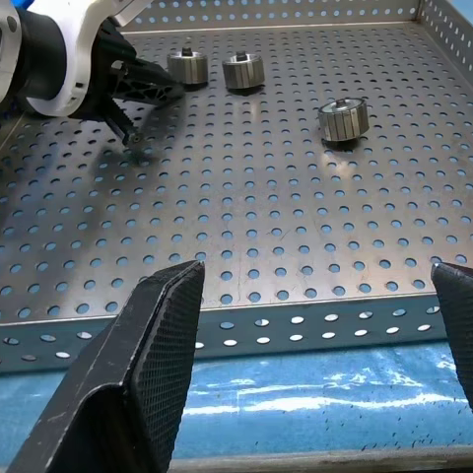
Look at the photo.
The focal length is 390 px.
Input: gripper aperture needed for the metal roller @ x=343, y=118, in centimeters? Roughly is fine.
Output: Approx. 3 centimetres.
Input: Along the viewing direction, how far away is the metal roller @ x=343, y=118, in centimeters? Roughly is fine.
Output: Approx. 27 centimetres.
